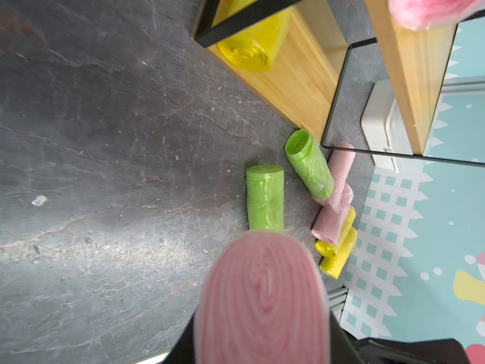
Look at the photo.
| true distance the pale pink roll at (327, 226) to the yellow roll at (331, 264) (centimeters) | 12.1 |
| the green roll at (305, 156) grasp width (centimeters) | 5.1 |
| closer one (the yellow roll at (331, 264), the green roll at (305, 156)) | green roll |
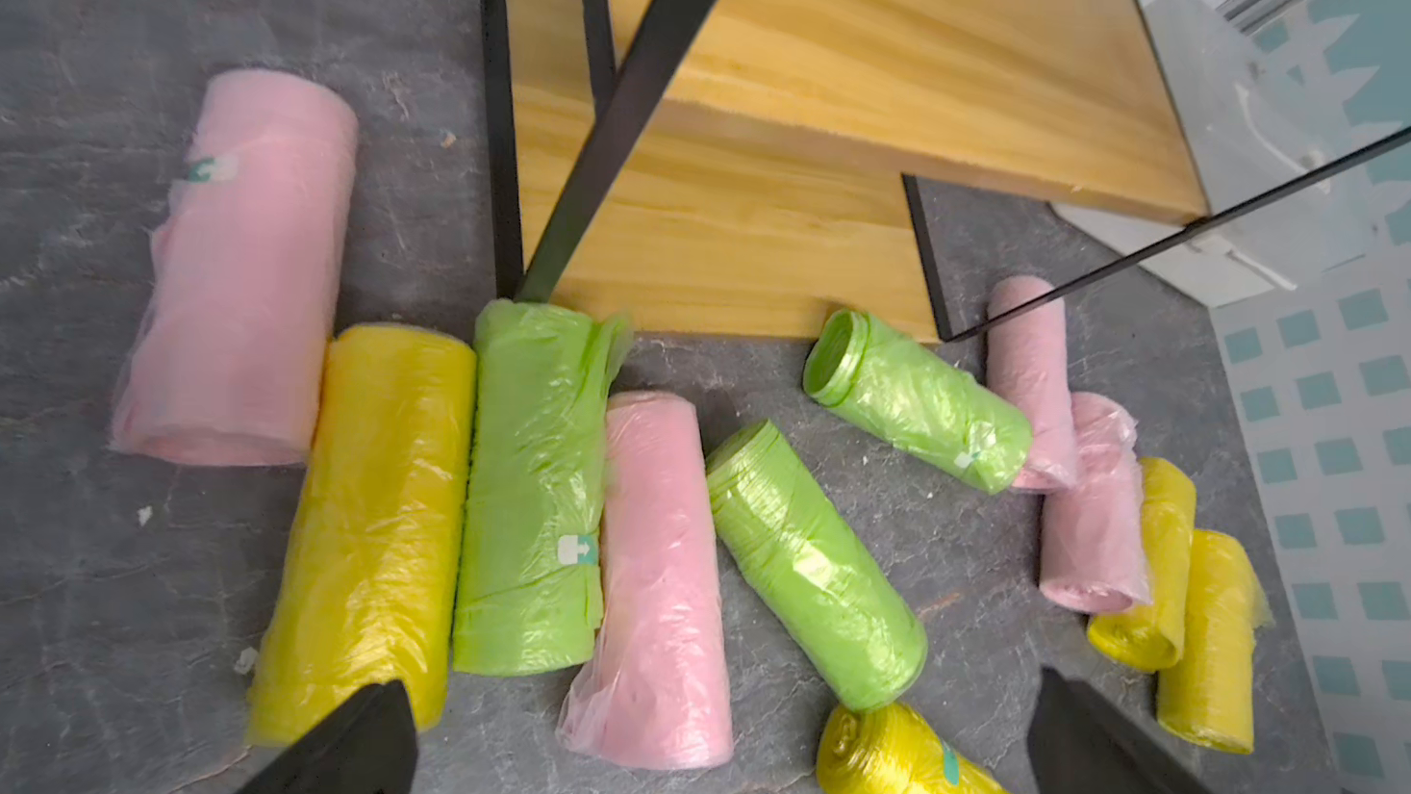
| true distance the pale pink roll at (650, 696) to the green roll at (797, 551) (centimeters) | 8.8 |
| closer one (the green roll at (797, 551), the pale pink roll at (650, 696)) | pale pink roll |
